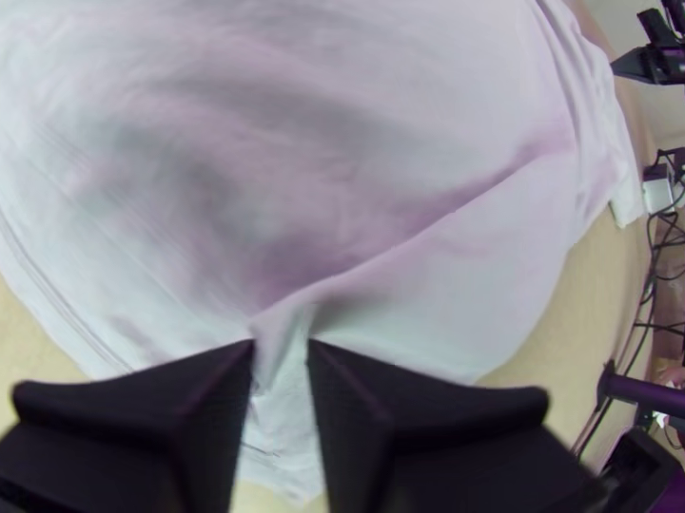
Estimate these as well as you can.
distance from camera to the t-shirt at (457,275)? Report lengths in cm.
16.8 cm.
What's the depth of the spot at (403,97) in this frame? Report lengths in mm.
162 mm.
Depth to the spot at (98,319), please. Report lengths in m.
0.107 m.
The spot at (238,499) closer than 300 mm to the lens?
Yes.
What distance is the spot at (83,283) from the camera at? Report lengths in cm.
10.4 cm.
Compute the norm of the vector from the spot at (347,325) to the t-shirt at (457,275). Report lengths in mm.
66 mm.
